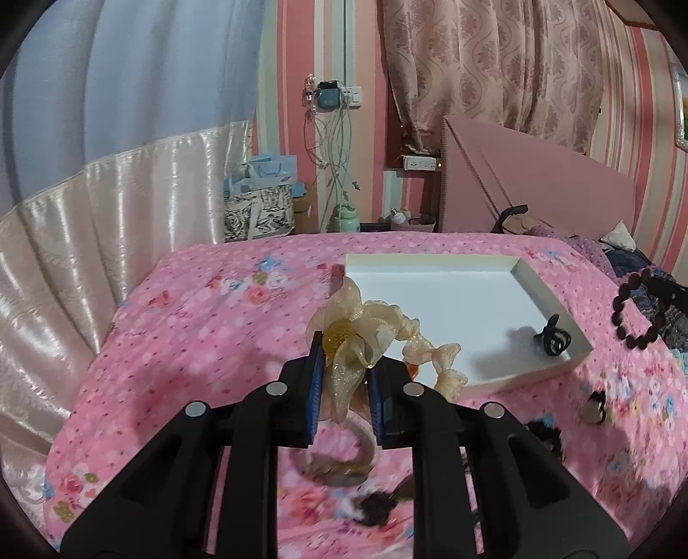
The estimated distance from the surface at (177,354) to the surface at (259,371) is 11cm.
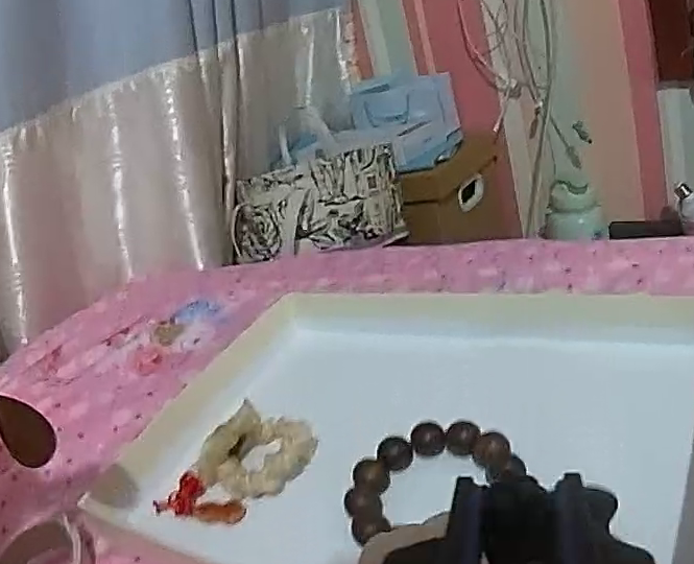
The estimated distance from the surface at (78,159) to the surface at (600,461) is 62cm.
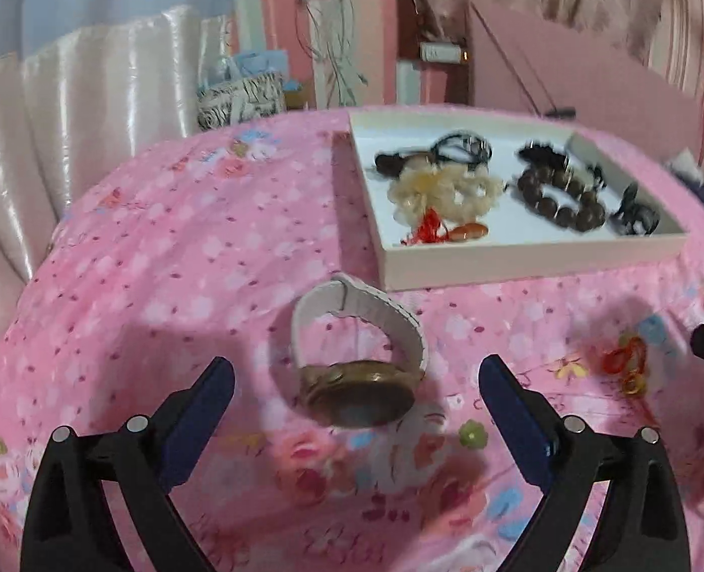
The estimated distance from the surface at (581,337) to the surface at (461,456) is 10cm.
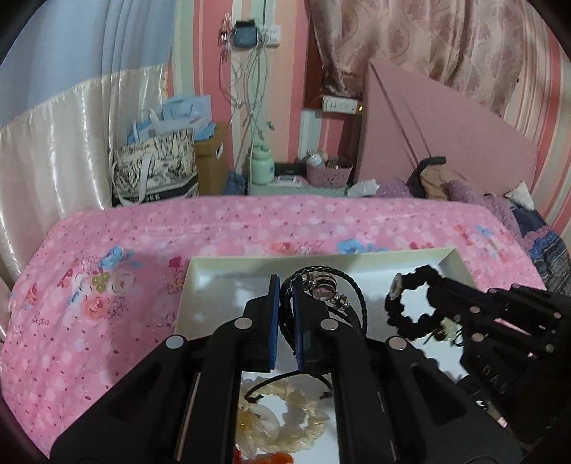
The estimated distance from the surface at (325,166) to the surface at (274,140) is 24cm.
